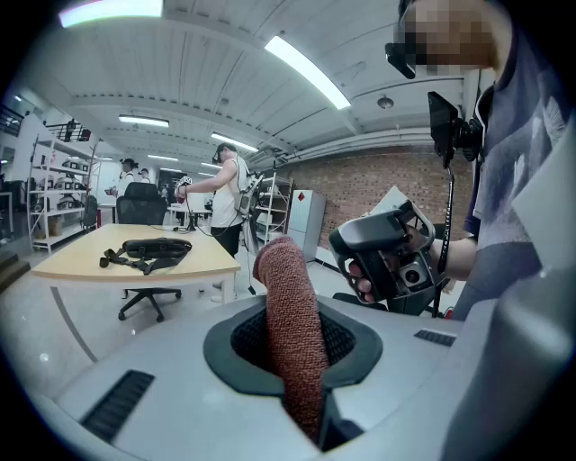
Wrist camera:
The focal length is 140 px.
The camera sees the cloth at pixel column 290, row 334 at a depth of 0.06 meters.
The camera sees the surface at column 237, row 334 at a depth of 0.05 meters.
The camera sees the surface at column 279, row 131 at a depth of 2.90 meters.
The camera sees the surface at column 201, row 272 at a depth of 0.52 meters.
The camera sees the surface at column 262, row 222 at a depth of 3.60 meters.
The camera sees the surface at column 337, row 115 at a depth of 1.77 meters.
